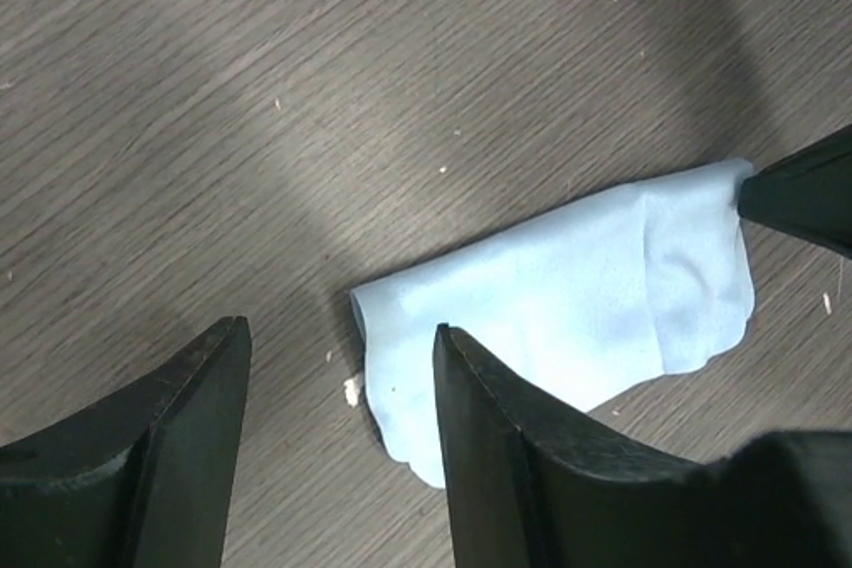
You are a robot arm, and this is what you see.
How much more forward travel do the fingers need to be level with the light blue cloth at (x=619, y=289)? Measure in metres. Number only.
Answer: 0.045
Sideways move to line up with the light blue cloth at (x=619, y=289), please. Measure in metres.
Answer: right: 0.089
